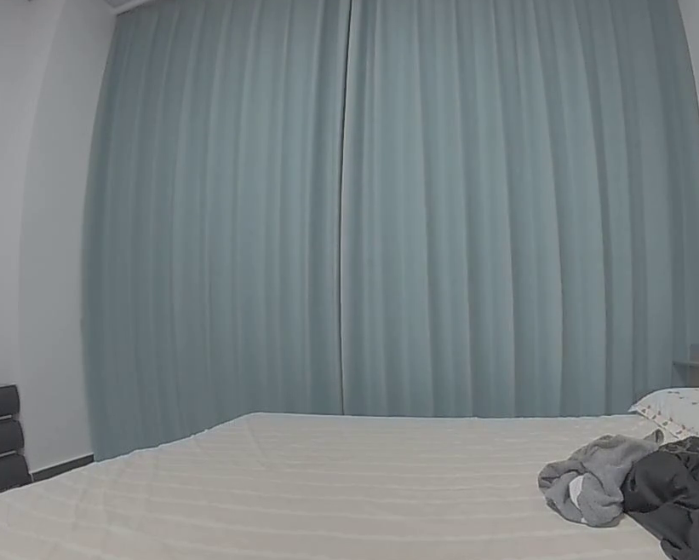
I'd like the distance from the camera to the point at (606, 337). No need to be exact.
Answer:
1.7 meters
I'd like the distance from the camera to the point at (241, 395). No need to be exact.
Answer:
2.2 meters
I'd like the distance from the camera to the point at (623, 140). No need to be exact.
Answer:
1.8 meters
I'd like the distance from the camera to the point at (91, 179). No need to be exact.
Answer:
2.6 meters
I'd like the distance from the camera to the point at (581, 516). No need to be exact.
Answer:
0.6 meters
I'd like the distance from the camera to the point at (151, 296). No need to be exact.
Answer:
2.4 meters
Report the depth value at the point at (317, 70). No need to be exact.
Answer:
2.2 meters
